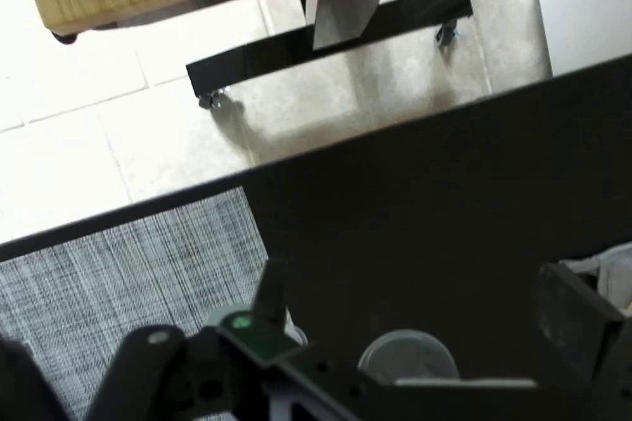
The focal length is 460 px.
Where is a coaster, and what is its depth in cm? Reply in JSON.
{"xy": [409, 354], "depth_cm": 42.9}
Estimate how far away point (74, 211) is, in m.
1.157
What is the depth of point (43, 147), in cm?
112.8
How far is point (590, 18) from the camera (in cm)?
93.6
